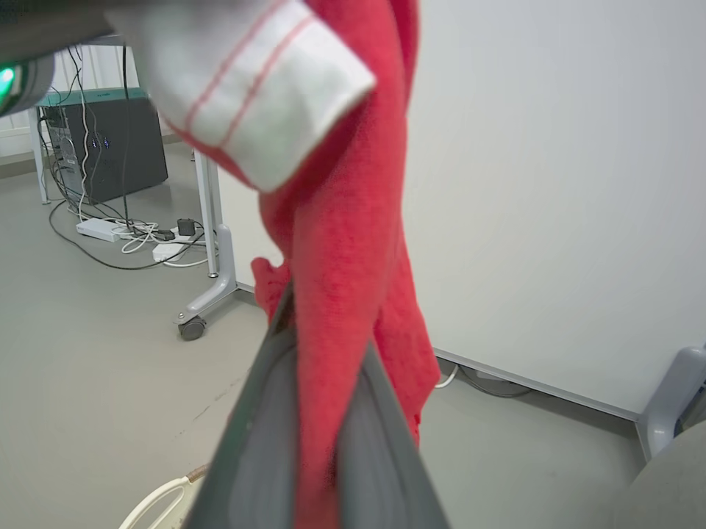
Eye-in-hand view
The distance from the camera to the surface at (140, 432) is 63 cm.
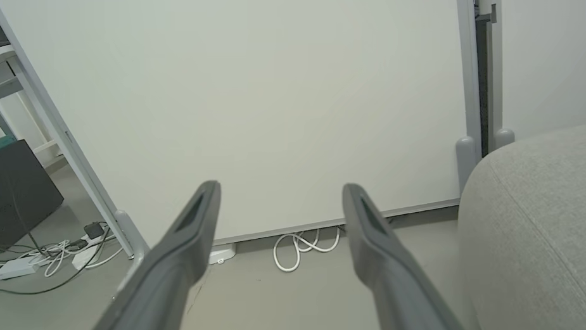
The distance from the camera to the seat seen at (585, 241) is 26 cm.
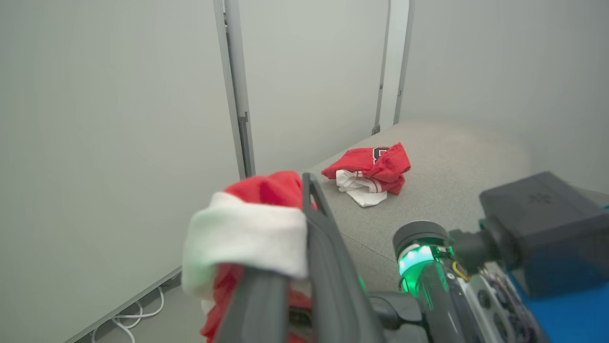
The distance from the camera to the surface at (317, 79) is 101 cm.
